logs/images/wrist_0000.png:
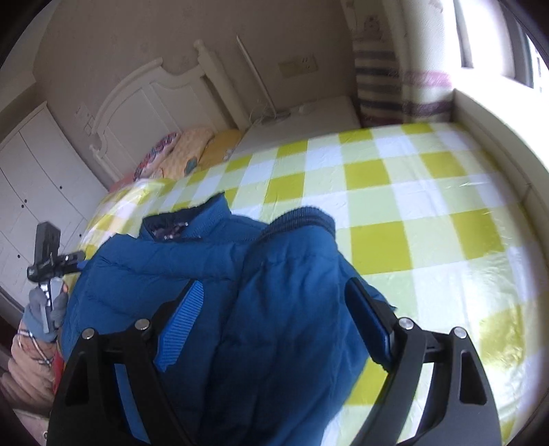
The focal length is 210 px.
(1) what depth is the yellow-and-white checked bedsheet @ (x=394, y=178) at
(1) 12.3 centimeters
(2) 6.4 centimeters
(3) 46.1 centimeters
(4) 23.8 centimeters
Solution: 4
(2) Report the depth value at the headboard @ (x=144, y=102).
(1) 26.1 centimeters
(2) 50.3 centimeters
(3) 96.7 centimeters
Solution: 3
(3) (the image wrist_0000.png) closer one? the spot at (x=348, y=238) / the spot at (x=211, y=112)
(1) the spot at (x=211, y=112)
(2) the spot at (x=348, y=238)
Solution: 2
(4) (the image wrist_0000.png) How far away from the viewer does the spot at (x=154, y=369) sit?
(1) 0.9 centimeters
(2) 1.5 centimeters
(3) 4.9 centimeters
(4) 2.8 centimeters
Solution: 3
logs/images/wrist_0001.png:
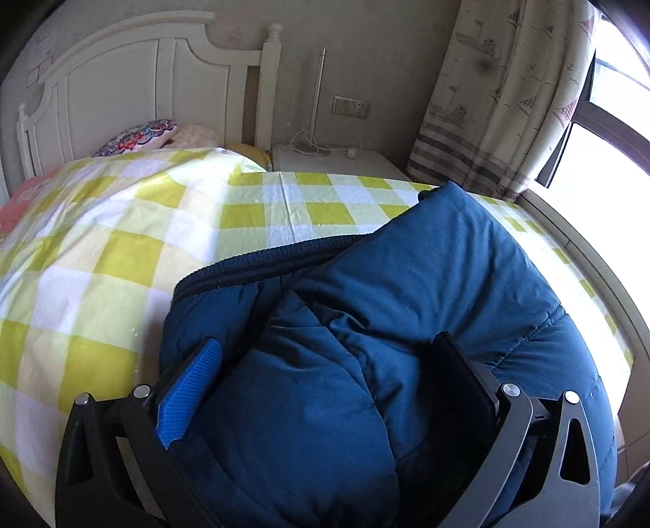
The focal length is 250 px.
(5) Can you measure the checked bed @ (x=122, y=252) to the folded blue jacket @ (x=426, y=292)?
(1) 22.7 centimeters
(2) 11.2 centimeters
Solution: 1
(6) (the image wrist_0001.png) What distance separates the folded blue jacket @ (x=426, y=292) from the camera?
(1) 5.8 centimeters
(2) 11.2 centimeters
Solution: 2
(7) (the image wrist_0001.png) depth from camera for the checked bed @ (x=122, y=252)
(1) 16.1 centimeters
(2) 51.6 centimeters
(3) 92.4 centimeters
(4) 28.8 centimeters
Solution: 1
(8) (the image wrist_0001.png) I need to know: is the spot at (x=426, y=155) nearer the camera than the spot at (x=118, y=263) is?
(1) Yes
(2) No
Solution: 2
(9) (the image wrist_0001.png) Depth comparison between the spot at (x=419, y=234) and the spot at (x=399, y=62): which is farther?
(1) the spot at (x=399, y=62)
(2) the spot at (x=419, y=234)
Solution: 1
